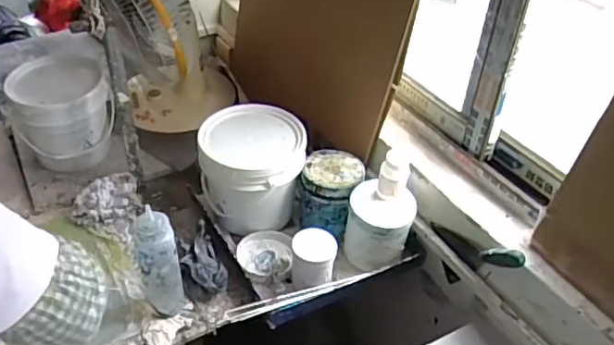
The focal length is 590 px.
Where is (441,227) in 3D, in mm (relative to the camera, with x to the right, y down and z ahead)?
(236, 98, 1046)

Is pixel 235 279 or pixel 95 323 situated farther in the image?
pixel 235 279

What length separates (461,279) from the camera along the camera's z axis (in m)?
1.04

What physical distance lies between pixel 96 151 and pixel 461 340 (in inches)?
33.65

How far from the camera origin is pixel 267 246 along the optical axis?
3.759 feet

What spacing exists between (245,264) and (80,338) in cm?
52.4

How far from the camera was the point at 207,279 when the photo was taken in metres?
1.03

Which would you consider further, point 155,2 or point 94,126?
point 94,126

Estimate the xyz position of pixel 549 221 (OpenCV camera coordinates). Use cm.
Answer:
(36.9, 7.5, 91.2)

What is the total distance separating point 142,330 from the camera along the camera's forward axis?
95.9 cm

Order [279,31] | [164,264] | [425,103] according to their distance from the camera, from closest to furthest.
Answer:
[164,264], [425,103], [279,31]

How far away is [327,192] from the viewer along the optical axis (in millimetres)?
1084

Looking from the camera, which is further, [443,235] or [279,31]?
[279,31]

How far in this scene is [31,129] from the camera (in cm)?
120.9

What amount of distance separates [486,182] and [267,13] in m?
0.70

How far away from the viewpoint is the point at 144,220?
0.88 meters

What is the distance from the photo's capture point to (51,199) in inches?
48.17

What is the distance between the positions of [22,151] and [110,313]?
1.886 feet

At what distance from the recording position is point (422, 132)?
3.720ft

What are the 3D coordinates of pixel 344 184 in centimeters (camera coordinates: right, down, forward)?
(6.9, 2.2, 108.0)

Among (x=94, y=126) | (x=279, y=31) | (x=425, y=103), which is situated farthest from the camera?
(x=279, y=31)

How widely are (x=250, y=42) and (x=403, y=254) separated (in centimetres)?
69.3

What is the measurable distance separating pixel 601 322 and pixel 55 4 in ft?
7.02
